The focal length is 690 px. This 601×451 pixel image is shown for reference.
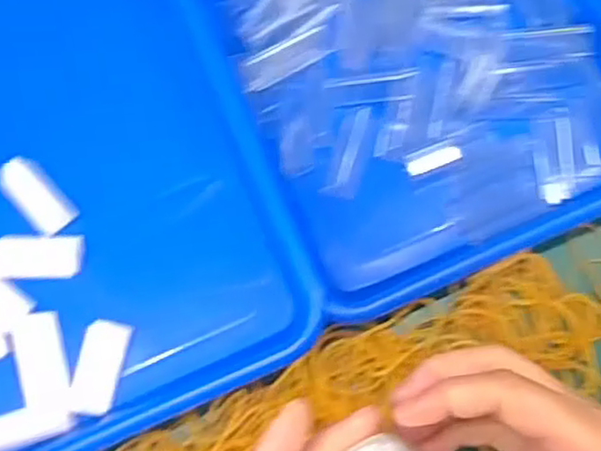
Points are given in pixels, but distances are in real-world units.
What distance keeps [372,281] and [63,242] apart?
0.584 feet

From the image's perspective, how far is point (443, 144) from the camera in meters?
0.409

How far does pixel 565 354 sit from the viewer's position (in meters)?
0.372

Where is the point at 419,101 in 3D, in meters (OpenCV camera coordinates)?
(0.075, -0.076, 0.415)

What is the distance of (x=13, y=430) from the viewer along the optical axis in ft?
1.266

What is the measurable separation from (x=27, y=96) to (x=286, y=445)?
307 millimetres

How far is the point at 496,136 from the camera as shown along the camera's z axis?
0.409 metres

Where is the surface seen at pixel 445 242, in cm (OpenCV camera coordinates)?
(8.9, 1.0, 40.4)

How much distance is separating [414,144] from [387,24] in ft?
0.266

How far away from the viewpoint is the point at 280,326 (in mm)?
388

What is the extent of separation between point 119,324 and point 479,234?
210 mm

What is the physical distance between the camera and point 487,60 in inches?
16.59

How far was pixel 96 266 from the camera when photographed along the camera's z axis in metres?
0.410

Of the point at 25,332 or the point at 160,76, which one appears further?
the point at 160,76

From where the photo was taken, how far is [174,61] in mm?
442

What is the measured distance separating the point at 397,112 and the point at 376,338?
0.137 m

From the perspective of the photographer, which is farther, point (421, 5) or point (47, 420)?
point (421, 5)

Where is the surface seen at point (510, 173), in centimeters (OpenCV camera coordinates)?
(12.9, -3.2, 40.5)

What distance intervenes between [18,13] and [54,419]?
0.829 feet

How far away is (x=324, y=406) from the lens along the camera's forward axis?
0.366 meters
